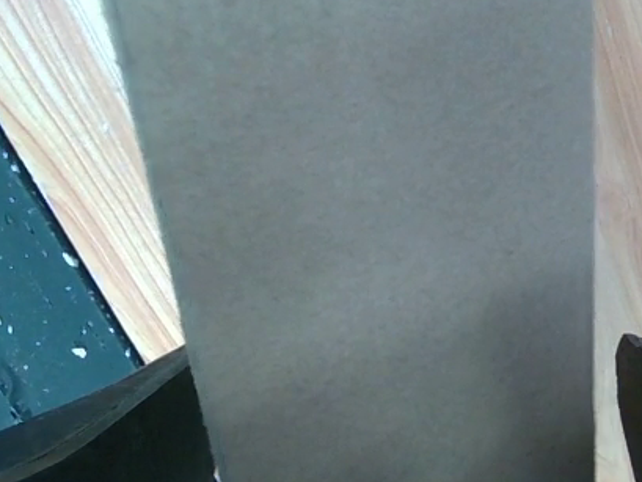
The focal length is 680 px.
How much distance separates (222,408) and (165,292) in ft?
0.722

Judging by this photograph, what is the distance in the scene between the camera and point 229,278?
88 mm

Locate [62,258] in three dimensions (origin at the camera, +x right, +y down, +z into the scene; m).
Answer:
(-0.108, 0.008, 0.305)

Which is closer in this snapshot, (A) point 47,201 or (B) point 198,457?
(B) point 198,457

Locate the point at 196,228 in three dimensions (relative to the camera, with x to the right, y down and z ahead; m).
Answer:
(-0.015, -0.001, 0.085)

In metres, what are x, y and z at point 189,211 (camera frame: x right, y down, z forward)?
(-0.015, -0.003, 0.084)

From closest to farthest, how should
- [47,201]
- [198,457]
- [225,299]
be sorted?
[225,299] → [198,457] → [47,201]

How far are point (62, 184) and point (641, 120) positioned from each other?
0.780 feet

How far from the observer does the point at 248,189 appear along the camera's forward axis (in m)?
0.085

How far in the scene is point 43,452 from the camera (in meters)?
0.088

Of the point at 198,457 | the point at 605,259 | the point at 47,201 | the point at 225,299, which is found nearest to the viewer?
the point at 225,299

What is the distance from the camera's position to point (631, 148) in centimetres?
26.1

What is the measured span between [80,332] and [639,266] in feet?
0.814

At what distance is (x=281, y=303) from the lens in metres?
0.090

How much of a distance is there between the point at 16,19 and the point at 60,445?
231mm

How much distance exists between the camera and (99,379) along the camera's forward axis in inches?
12.67

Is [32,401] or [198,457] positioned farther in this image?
[32,401]

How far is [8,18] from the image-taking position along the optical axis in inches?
10.92

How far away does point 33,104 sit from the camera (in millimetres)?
287

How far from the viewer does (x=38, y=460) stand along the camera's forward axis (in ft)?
0.281
